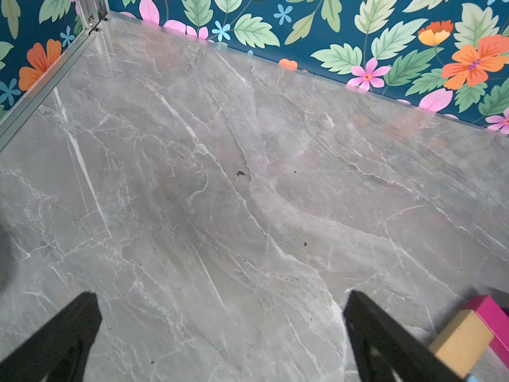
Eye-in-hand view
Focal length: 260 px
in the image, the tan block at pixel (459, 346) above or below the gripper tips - Below.
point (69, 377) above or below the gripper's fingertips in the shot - Below.
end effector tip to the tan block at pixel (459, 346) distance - 28 centimetres.
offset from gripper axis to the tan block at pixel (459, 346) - 22 centimetres right and 17 centimetres down.
